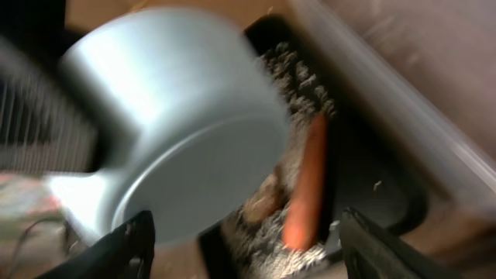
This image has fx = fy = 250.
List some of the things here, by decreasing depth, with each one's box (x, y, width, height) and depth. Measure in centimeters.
- black tray: [200, 16, 228, 262], 22.6 cm
- orange carrot: [282, 113, 44, 138], 21.0 cm
- clear plastic container: [291, 0, 205, 219], 20.2 cm
- white cup: [48, 9, 241, 235], 7.9 cm

